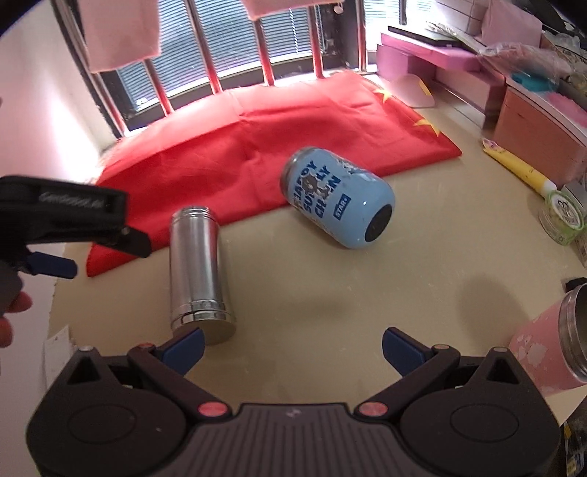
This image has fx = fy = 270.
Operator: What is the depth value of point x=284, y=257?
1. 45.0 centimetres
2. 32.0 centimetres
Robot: 2
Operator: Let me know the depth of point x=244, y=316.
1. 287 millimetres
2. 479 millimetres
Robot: 1
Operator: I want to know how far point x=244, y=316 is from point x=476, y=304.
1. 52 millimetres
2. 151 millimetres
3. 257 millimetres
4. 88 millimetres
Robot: 3
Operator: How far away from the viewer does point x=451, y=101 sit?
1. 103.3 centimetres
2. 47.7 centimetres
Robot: 2
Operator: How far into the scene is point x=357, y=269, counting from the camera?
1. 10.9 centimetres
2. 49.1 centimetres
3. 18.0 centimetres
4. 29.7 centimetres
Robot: 4
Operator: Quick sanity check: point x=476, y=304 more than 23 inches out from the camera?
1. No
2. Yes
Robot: 1
